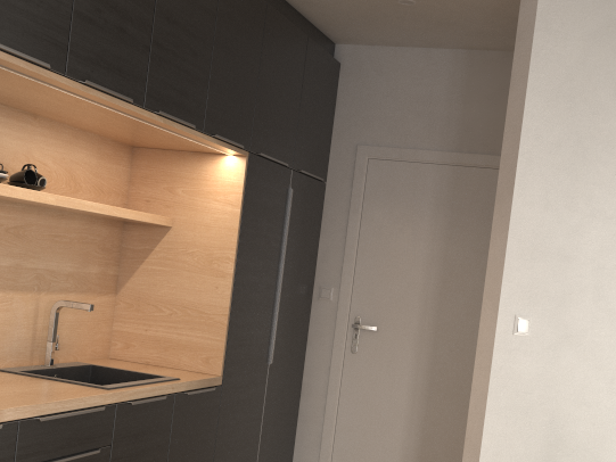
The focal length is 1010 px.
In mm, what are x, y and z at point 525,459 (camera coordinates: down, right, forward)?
(912, 869, 3986)

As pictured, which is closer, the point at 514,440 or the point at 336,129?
the point at 514,440

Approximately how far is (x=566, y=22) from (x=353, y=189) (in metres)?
2.00

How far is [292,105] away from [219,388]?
4.94 feet

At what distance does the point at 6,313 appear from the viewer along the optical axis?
4.02m

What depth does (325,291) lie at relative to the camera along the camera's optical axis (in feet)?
19.0

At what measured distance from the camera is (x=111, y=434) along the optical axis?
146 inches

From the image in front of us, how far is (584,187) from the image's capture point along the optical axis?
4.09 meters

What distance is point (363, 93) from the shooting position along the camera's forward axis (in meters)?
5.83

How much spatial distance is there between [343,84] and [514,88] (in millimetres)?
1969

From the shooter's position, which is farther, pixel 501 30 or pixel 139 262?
pixel 501 30

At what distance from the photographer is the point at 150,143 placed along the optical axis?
15.3ft

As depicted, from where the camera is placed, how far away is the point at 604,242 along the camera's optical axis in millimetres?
4139

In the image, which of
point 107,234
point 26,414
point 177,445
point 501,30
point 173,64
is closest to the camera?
point 26,414

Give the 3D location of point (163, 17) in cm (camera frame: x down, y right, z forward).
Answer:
(-79, -54, 380)

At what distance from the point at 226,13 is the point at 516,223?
4.94ft

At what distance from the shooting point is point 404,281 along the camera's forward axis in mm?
5662

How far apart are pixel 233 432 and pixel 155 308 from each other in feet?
2.36

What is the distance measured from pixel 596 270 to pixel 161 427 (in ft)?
6.20

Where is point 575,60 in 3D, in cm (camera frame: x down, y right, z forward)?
(-67, 105, 405)

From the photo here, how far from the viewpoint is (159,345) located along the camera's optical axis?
15.6 feet

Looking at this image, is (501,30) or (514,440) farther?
(501,30)

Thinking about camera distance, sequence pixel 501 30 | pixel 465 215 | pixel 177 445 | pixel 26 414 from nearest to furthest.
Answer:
pixel 26 414 → pixel 177 445 → pixel 501 30 → pixel 465 215
